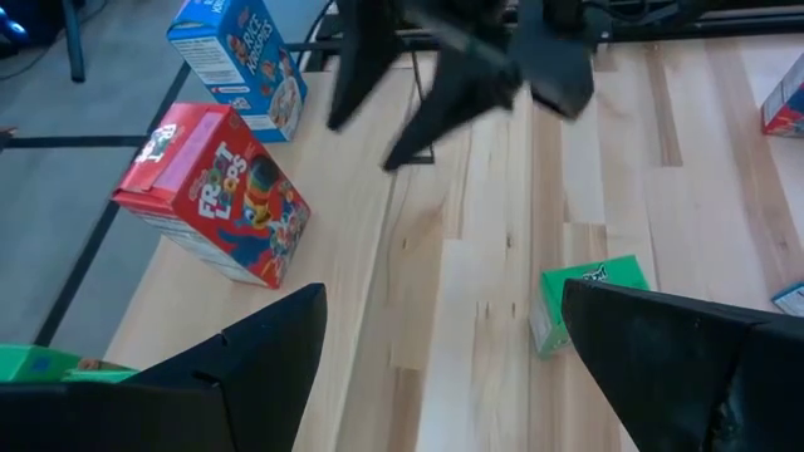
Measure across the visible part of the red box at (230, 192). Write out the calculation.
True size ≈ 12.1 cm
Edge pixels: (151, 139), (298, 238)
Size in the image = √((298 − 151)² + (238 − 139)²) = 177 px
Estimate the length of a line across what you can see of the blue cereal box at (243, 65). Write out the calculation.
True size ≈ 7.7 cm
Edge pixels: (211, 92), (280, 37)
Size in the image = √((280 − 211)² + (92 − 37)²) = 88 px
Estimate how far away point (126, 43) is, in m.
2.657
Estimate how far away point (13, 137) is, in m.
2.352
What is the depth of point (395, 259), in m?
0.472
